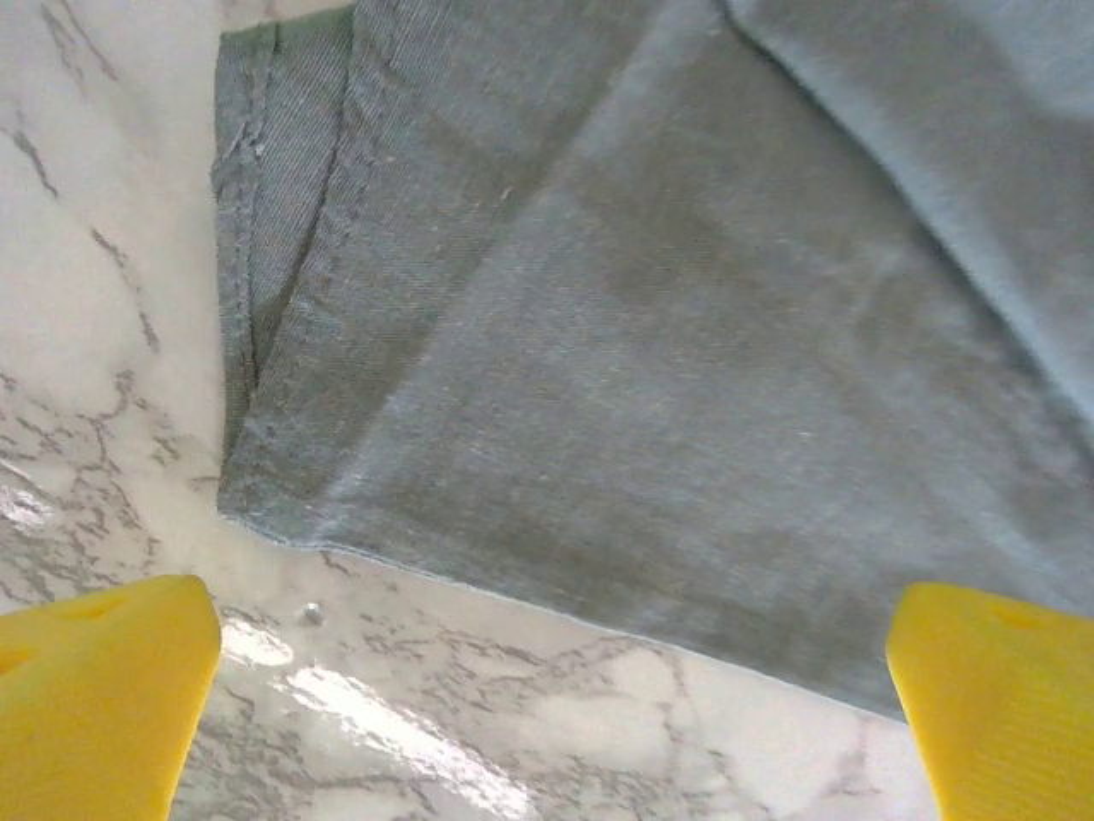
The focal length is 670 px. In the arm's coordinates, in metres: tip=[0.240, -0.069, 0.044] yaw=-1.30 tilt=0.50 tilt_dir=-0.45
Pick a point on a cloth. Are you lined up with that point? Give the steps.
Cloth: at (617, 334)
Where the gripper would land: (491, 538)
Error right in the image: about 0.025 m
Error up in the image: about 0.039 m
Image right, in the arm's axes = (cos(yaw), sin(yaw)) = (cos(-1.30), sin(-1.30)) = (0.267, -0.964)
Image up, in the arm's axes = (-sin(yaw), cos(yaw)) = (0.964, 0.267)
Move = error right * image right + error up * image up = 0.025 * (0.267, -0.964) + 0.039 * (0.964, 0.267) = (0.044, -0.014) m
Goal = tip + move = (0.240, -0.069) + (0.044, -0.014) = (0.284, -0.083) m
Distance to move = sqrt(0.044^2 + (-0.014)^2) = 0.046 m
Lined up (within 0.02 m)? 0.046 >= 0.02, so no
